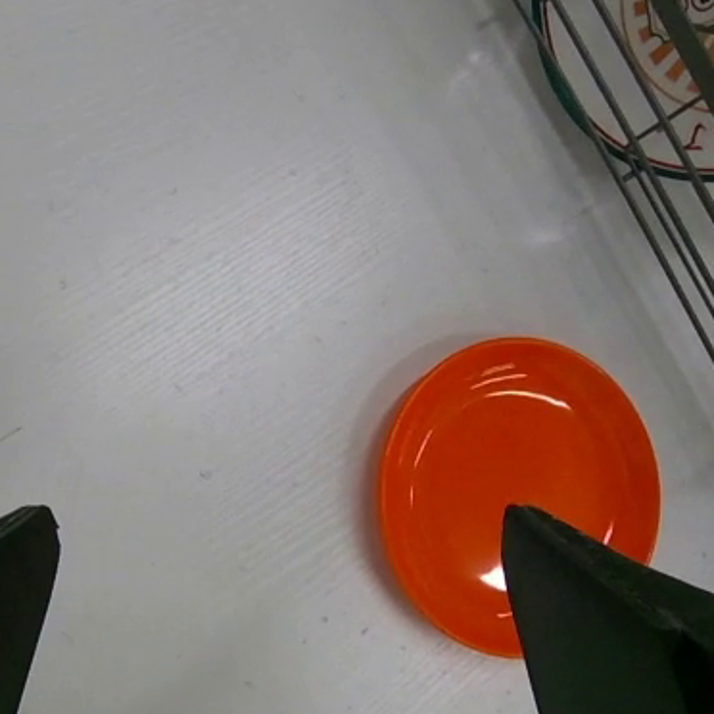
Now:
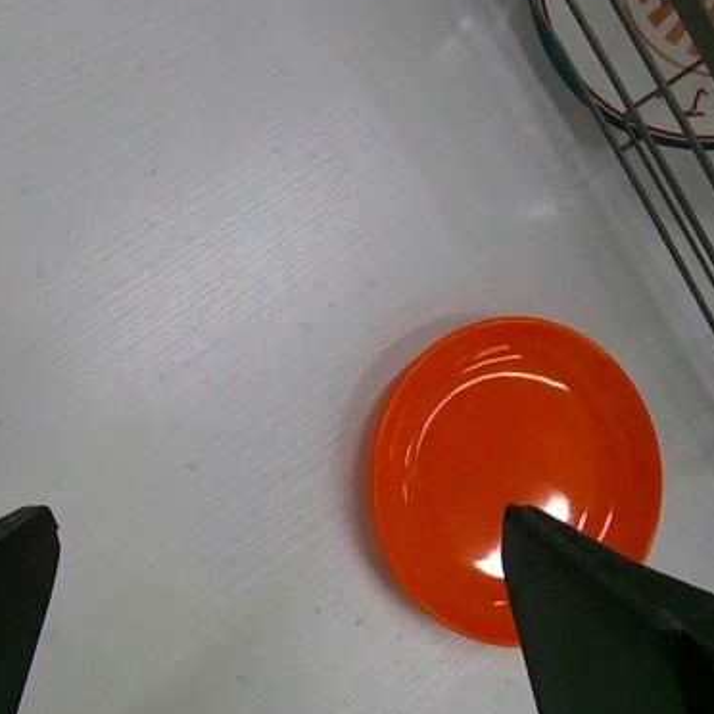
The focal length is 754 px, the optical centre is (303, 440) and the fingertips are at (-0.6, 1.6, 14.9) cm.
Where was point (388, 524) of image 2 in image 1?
[395, 535]
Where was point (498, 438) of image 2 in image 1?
[502, 454]
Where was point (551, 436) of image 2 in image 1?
[554, 454]
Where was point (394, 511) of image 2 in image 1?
[401, 523]
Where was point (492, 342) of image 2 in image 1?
[497, 361]
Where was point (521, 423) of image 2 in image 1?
[524, 440]
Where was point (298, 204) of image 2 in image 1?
[313, 224]
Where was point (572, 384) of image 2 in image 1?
[574, 404]
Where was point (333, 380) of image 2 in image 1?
[343, 395]
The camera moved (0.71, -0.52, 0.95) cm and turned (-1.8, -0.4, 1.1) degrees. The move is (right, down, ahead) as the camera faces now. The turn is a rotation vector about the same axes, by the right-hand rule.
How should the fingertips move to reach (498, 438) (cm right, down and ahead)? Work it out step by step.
Match in image 1: (502, 454)
Lens distortion: small, but there's too little parallax to triangulate reliably
Depth ≈ 35.0 cm
Right of the camera = (x - centre x) × depth / focal length = (498 - 303) × 35.0 / 754 = 9.1 cm
Down from the camera = (y - centre y) × depth / focal length = (438 - 440) × 35.0 / 754 = -0.1 cm
Offset = (right, down, depth) - fingertips = (9.1, -0.1, 35.0) - (-0.6, 1.6, 14.9) = (9.7, -1.7, 20.1) cm
Would the fingertips close on that exact spot? no
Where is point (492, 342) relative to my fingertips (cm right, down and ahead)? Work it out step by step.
Match in image 1: (497, 361)
Lens distortion: small
Without the rotation = (497, 361) rotated by (1.8, 0.4, -1.1) degrees = (502, 333)
Disparity in x = 502 - 492 = 10 px
Pixels from centre = 502 - 303 = 199 px
Depth = (focal length × move right - pixels from centre × move ahead) / disparity = (754 × 0.71 - 199 × 0.95) / 10 = (535.34 - 189.05) / 10 = 346.29 / 10 = 34.6 cm
Right of the camera = (x - centre x) × depth / focal length = (492 - 303) × 34.6 / 754 = 8.7 cm
Down from the camera = (y - centre y) × depth / focal length = (342 - 440) × 34.6 / 754 = -4.5 cm
Offset = (right, down, depth) - fingertips = (8.7, -4.5, 34.6) - (-0.6, 1.6, 14.9) = (9.3, -6.1, 19.7) cm
Would the fingertips close on that exact spot? no
